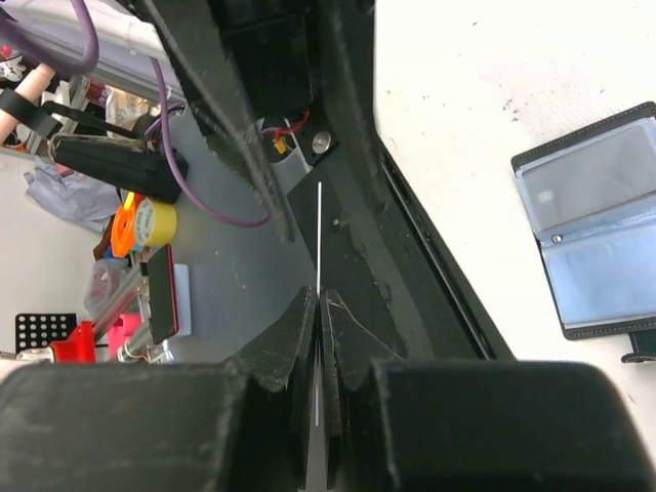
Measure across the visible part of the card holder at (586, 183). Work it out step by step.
Actual size ≈ 16.0 cm
Edges: (583, 128), (608, 335)
Size in the image = sqrt((608 - 583)^2 + (335 - 128)^2) = 209 px
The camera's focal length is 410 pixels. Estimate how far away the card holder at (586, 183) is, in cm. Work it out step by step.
Distance = focal length * actual size / size in the image = 410 * 16.0 / 209 = 31.4 cm
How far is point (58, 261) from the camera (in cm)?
227.9
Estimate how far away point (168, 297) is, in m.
0.654
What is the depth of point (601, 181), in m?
0.297
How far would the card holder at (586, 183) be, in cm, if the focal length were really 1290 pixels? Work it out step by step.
Distance = focal length * actual size / size in the image = 1290 * 16.0 / 209 = 98.8 cm
